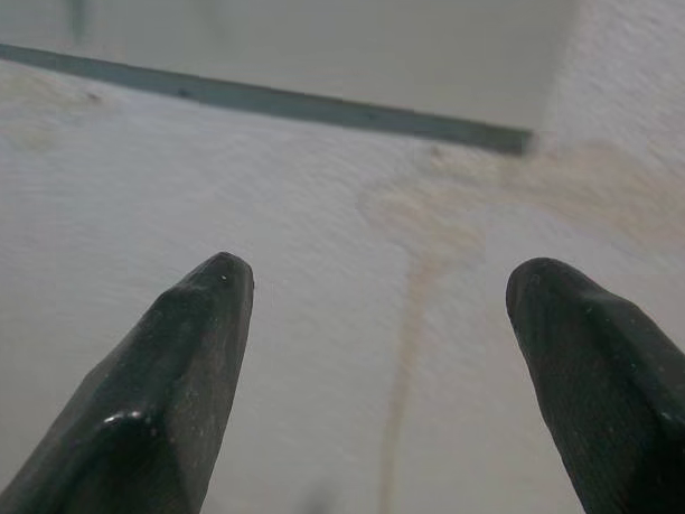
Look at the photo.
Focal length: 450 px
What's the range from the camera to the spot at [307, 61] in cm? -> Estimated at 17.9 cm.
What's the range from the camera to the spot at [303, 345] in cm? -> Estimated at 25.7 cm.
What's the range from the camera to the spot at [555, 339] in cm? -> Estimated at 8.1 cm.
What's the range from the camera to the spot at [325, 290] in cm? -> Estimated at 23.3 cm.
What's the range from the camera to the spot at [69, 157] in cm? -> Estimated at 24.9 cm.
What's the range from the camera to the spot at [338, 41] in cm? -> Estimated at 17.2 cm.
The spot at [405, 115] — depth in cm? -> About 18.0 cm from the camera.
